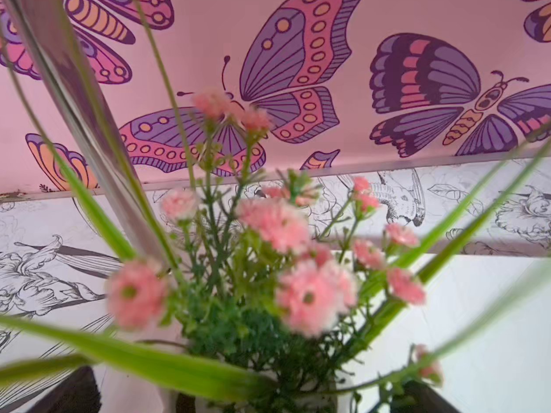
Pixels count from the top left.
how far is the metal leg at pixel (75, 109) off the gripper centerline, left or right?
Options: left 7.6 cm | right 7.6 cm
left 7.6 cm

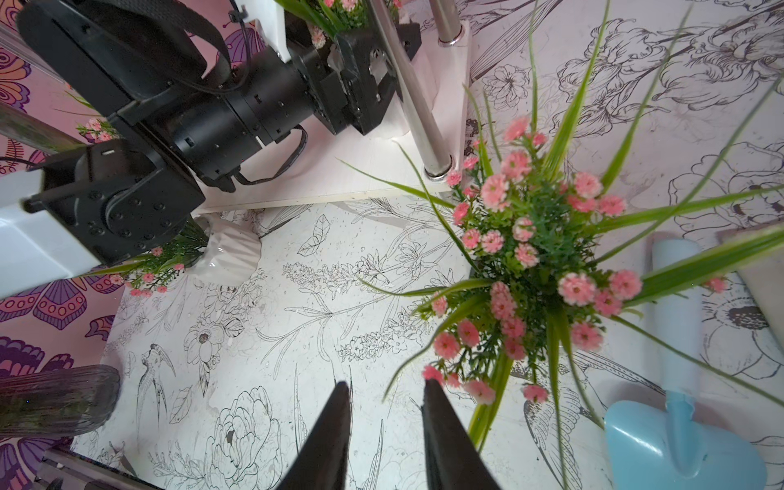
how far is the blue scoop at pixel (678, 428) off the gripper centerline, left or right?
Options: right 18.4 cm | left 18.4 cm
right 18.4 cm

